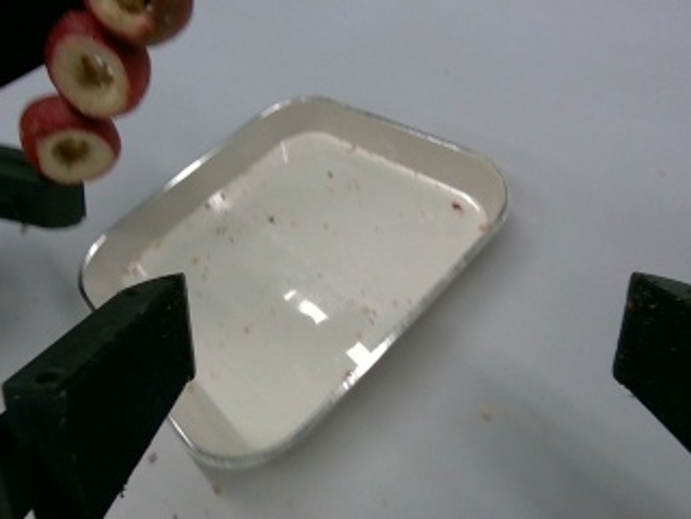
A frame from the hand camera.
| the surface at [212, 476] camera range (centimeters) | 16 |
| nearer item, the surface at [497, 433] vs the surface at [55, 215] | surface at [497, 433] |
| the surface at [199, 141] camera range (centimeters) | 29 |
